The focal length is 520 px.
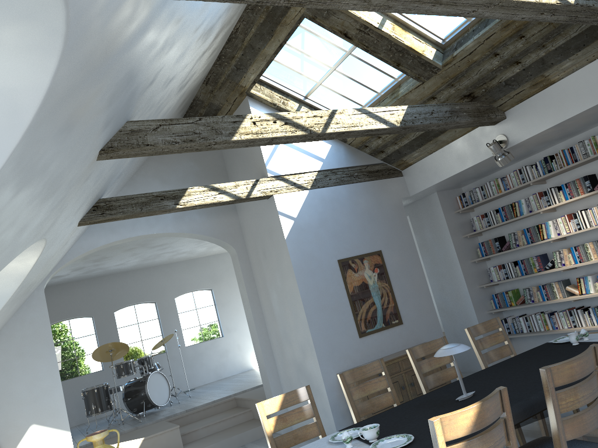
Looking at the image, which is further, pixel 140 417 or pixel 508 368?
pixel 140 417

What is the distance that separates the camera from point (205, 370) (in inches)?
475

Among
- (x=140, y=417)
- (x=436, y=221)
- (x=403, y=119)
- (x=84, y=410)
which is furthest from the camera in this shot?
(x=84, y=410)

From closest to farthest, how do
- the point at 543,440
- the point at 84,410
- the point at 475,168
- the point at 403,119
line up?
the point at 543,440
the point at 403,119
the point at 475,168
the point at 84,410

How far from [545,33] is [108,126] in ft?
13.4

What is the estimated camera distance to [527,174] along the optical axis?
22.9ft

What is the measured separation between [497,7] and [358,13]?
2214mm

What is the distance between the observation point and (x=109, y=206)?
5.73 meters

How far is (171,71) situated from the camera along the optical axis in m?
4.21

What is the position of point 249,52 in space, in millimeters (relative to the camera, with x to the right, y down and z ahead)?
(-582, -2022, 6109)

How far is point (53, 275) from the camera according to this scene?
6.57 m

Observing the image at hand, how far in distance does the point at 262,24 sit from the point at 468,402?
170 inches

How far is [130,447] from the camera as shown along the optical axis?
6964 millimetres

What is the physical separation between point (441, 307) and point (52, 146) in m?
6.85

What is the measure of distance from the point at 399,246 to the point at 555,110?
8.94 feet

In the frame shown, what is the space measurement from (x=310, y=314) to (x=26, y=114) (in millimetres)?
4799

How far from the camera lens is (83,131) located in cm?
302

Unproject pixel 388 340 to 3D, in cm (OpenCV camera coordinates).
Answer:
(118, 154, 686)

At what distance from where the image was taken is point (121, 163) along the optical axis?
5.33 m

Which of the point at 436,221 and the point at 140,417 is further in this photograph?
the point at 140,417

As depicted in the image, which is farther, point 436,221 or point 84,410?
point 84,410

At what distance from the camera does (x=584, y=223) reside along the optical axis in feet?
21.0

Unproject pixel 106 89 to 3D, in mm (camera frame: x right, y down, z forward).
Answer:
(-1051, -735, 2828)
